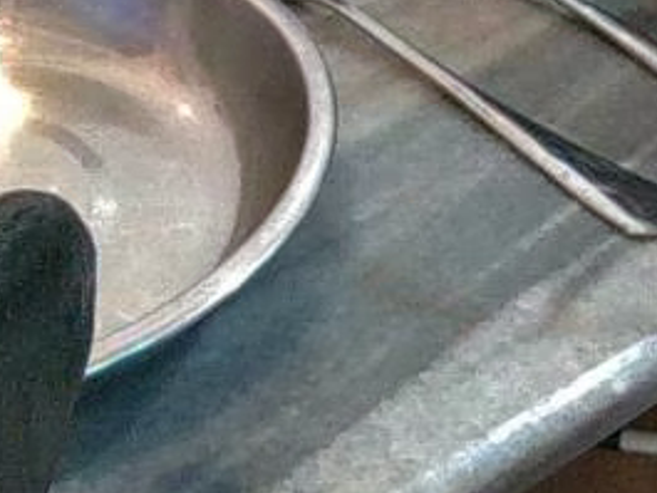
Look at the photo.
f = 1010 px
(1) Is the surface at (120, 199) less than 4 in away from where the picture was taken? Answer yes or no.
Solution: no
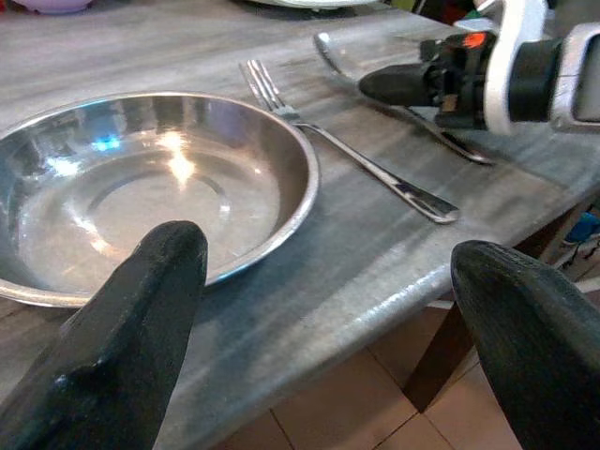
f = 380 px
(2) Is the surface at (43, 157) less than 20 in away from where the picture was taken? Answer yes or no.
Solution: yes
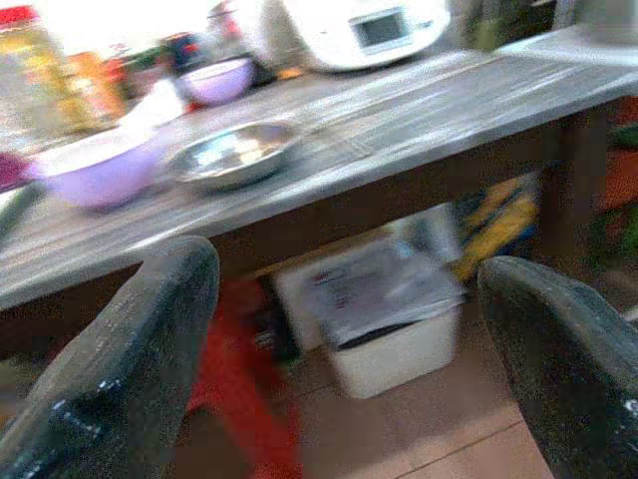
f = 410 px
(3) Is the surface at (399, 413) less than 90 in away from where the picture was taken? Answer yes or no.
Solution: yes
